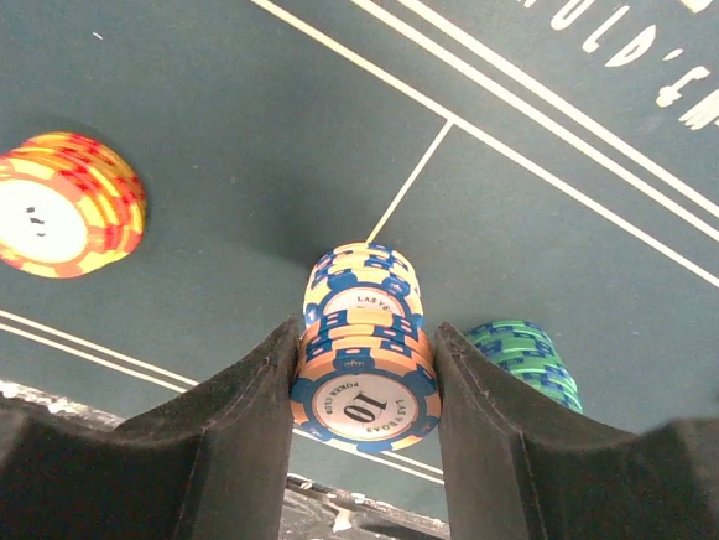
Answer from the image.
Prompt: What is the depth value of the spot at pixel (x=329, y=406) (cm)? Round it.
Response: 13 cm

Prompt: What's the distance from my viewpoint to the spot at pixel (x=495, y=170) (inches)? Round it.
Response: 6 in

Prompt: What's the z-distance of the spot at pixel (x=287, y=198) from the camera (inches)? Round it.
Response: 6 in

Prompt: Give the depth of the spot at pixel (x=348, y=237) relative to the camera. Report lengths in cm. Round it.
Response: 17 cm

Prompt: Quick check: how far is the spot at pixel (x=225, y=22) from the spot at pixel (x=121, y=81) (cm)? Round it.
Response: 4 cm

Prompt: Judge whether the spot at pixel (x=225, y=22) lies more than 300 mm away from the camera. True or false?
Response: false

